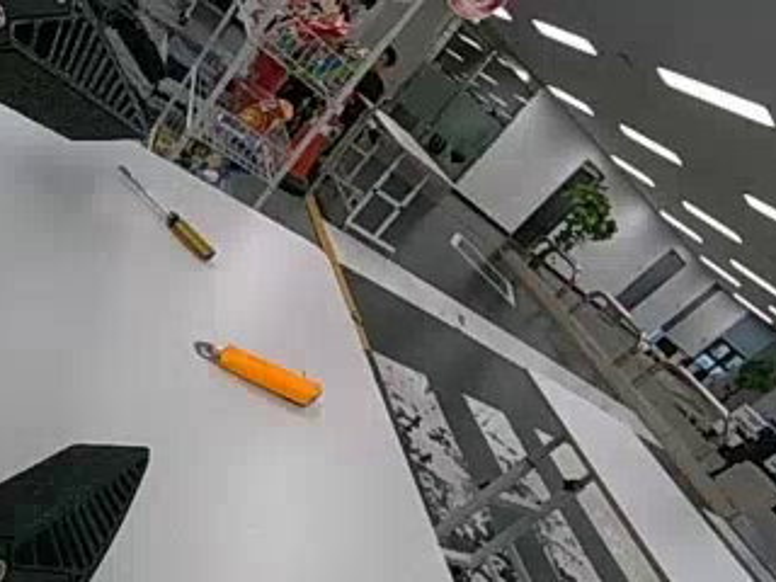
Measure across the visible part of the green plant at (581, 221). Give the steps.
Actual size ~ 80.4 cm
Opposite edges: (571, 188), (588, 241)
Apparent size = sqrt((588 - 571)**2 + (241 - 188)**2) = 56 px
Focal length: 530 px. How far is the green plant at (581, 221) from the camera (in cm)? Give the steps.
Distance = focal length * actual size / apparent size = 530 * 80.4 / 56 = 760.9 cm
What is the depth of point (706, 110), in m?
4.752
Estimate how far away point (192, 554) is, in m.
0.370
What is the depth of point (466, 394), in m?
3.038
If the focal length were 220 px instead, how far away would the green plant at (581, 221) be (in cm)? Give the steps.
Distance = focal length * actual size / apparent size = 220 * 80.4 / 56 = 315.9 cm
